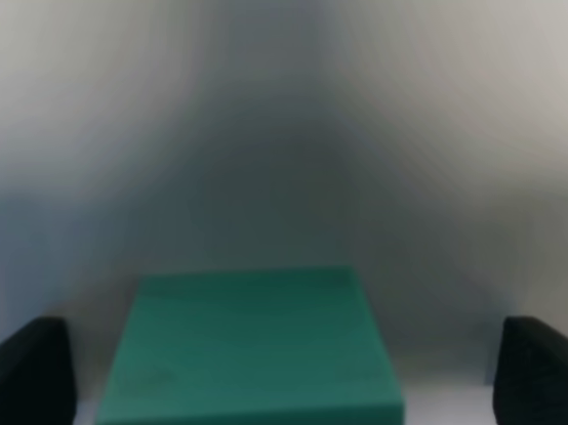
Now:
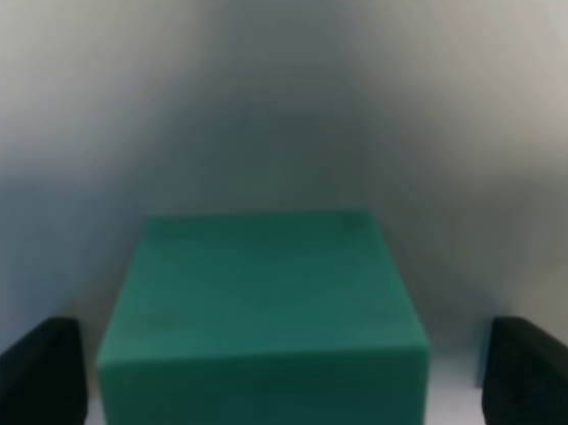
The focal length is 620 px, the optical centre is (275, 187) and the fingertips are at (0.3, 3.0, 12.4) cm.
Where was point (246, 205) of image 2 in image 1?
[236, 259]
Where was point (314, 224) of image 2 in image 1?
[301, 277]
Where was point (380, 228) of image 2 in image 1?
[364, 284]
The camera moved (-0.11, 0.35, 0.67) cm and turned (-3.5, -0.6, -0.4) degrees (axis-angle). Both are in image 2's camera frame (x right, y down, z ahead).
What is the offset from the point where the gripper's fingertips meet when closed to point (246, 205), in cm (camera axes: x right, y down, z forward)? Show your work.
Match in image 1: (236, 259)
Lens distortion: small
Without the rotation = (236, 259) rotated by (3.5, 0.6, 0.4) degrees = (242, 221)
Disparity in y = 221 − 205 = 16 px
Pixels from centre = 221 − 187 = 34 px
Depth = (focal length × move down − pixels from centre × move ahead) / disparity = (620 × 0.35 − 34 × 0.67) / 16 = (217 − 22.78) / 16 = 194.22 / 16 = 12.1 cm
Right of the camera = (x − centre x) × depth / focal length = (246 − 275) × 12.1 / 620 = -0.6 cm
Down from the camera = (y − centre y) × depth / focal length = (205 − 187) × 12.1 / 620 = 0.4 cm
Offset = (right, down, depth) − fingertips = (-0.6, 0.4, 12.1) − (0.3, 3.0, 12.4) = (-0.9, -2.6, -0.3) cm
Between the fingers? no
